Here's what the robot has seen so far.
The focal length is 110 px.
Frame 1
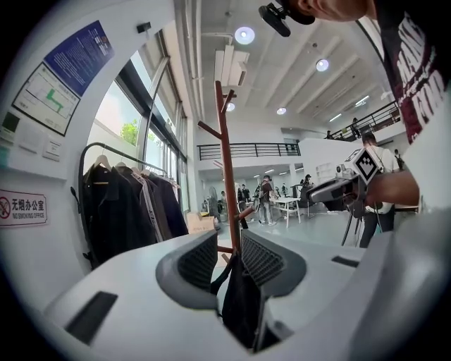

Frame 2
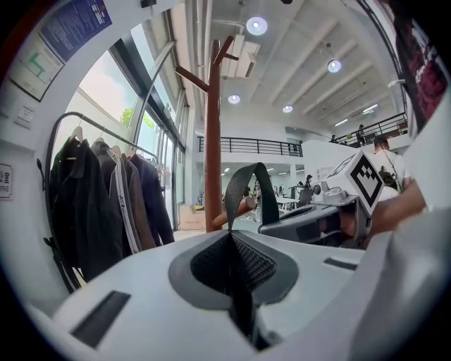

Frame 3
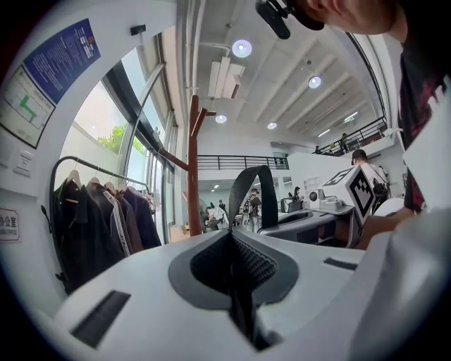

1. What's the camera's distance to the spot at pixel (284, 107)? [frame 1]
~5.00 m
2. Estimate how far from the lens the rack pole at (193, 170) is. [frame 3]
~0.29 m
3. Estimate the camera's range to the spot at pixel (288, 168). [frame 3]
~6.26 m
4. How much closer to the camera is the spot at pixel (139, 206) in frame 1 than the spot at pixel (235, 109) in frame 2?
4.50 m
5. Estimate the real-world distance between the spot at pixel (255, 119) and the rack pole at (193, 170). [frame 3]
~6.52 m
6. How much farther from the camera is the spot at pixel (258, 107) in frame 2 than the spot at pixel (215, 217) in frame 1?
1.22 m
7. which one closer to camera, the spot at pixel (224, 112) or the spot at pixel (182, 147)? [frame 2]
the spot at pixel (182, 147)
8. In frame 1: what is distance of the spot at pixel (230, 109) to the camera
~4.42 m
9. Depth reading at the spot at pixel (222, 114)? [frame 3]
~4.37 m
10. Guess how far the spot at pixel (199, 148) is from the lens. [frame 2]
~4.97 m
